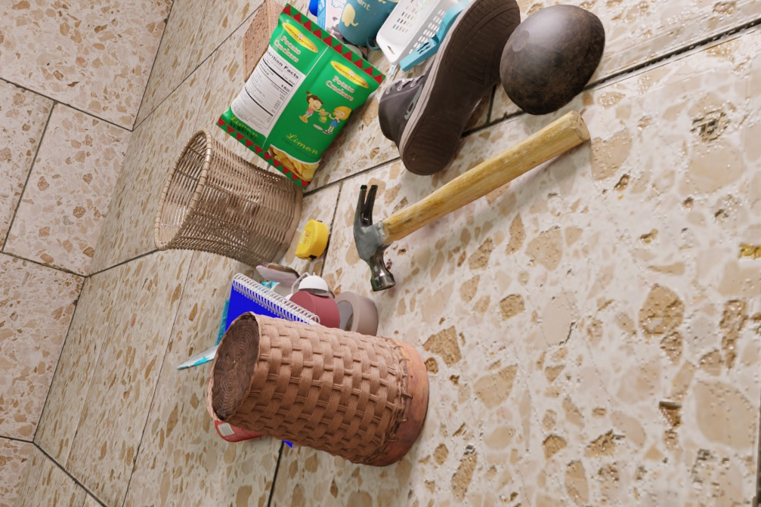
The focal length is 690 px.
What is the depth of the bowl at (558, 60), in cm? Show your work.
Endpoints: (552, 5), (552, 111)
Physical size ≈ 11.5 cm
Size in the image = 111 - 5 = 106 px
Depth = focal length * physical size / size in the image = 690 * 11.5 / 106 = 74.9 cm
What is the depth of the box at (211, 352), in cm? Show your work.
Endpoints: (261, 281), (186, 368)
Physical size ≈ 19.8 cm
Size in the image = sqrt((261 - 186)^2 + (368 - 281)^2) = 115 px
Depth = focal length * physical size / size in the image = 690 * 19.8 / 115 = 118.8 cm
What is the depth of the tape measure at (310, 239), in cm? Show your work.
Endpoints: (319, 220), (308, 259)
Physical size ≈ 6.5 cm
Size in the image = sqrt((319 - 308)^2 + (259 - 220)^2) = 41 px
Depth = focal length * physical size / size in the image = 690 * 6.5 / 41 = 109.4 cm
